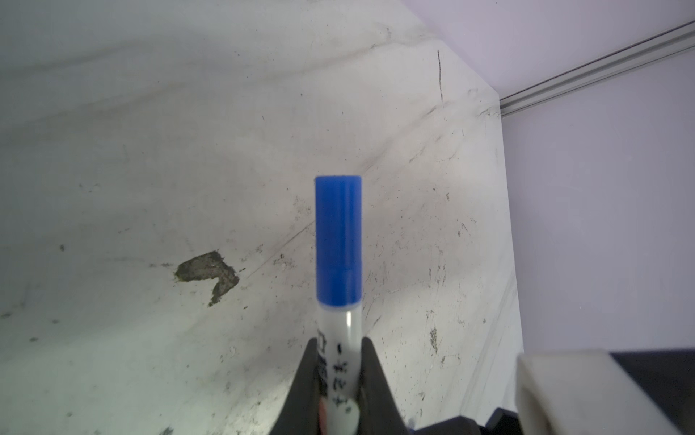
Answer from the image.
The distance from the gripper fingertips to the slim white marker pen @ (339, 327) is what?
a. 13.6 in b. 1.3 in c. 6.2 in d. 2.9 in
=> b.
